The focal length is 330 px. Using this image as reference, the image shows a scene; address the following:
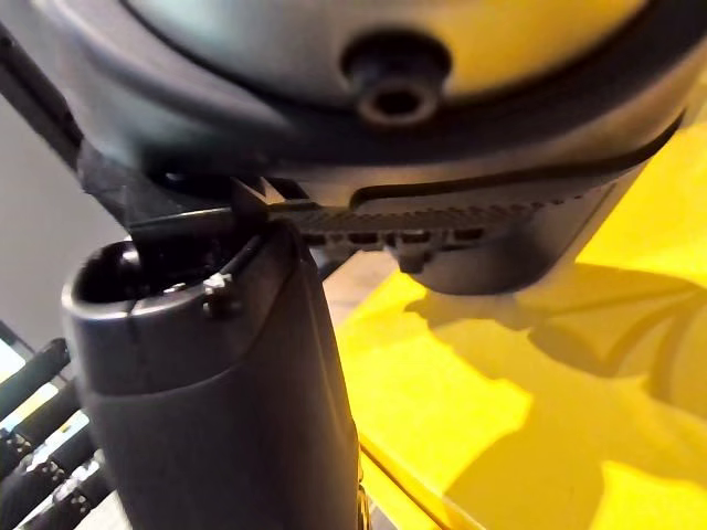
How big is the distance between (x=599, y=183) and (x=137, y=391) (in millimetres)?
91

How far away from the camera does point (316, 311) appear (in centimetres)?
7.0

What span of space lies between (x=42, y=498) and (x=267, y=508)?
227 millimetres

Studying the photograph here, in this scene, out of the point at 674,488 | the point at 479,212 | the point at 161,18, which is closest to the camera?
the point at 161,18

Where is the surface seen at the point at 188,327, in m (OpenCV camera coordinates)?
(-0.025, 0.008, 0.048)

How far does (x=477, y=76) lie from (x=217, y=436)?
7.0cm

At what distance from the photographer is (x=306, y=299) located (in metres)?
0.07

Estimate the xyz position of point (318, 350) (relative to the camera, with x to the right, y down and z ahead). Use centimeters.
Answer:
(-0.9, 1.7, 7.0)

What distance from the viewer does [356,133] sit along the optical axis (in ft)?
0.18

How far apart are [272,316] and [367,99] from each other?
3.8cm

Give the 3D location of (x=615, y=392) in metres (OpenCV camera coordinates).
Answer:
(0.108, 0.052, 0.141)

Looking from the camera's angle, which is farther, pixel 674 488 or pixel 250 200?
pixel 674 488

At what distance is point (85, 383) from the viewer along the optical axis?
5.1cm

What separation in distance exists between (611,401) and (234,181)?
16.7cm

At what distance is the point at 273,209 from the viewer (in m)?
0.07

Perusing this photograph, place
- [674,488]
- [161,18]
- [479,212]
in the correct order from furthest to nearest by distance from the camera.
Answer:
[674,488] → [479,212] → [161,18]

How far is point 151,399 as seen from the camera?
0.167 ft

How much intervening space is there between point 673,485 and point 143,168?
7.25 inches

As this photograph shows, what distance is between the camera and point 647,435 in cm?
12.8

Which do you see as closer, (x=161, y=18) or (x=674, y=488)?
(x=161, y=18)

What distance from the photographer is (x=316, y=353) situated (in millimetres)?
68

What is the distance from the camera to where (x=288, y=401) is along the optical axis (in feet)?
0.20

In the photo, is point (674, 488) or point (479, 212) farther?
point (674, 488)
